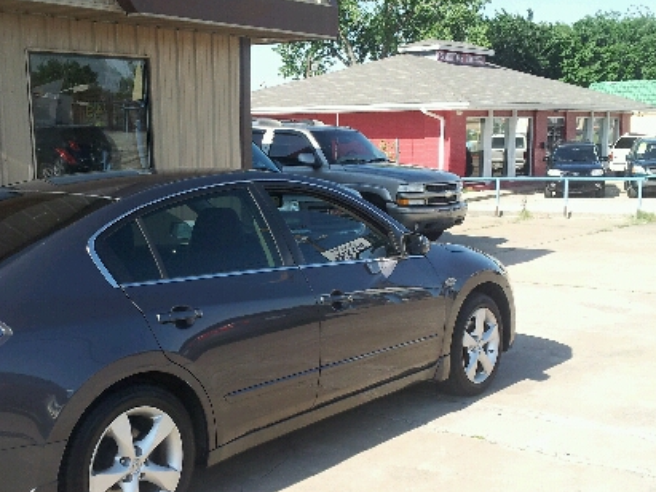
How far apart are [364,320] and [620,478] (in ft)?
5.07

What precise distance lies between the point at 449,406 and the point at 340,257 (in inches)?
58.2

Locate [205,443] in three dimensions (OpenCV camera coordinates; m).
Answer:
(-0.57, 0.92, 4.23)

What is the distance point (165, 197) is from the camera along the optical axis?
14.2 feet

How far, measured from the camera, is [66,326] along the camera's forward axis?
362cm

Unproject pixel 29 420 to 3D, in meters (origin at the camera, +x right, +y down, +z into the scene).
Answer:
(-1.14, 0.67, 3.44)

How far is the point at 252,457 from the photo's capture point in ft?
16.7

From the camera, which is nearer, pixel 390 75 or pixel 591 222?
pixel 591 222

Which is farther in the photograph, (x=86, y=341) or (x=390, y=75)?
(x=390, y=75)

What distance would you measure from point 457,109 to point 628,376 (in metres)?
21.6

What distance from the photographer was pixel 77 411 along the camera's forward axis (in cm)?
358

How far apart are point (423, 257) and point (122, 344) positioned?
2.49m

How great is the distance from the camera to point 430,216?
13704 mm

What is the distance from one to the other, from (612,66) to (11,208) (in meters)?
58.2

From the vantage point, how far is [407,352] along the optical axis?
18.0ft

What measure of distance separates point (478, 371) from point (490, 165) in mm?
24194

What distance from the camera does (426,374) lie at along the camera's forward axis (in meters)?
5.73

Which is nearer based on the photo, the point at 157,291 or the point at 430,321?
the point at 157,291

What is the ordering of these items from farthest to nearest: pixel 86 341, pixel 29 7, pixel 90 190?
pixel 29 7, pixel 90 190, pixel 86 341

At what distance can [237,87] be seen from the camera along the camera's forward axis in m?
10.1

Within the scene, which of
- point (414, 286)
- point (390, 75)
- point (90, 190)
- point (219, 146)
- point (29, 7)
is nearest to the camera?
point (90, 190)

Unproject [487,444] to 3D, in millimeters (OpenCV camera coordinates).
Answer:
(906, 1130, 5262)

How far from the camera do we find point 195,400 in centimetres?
417
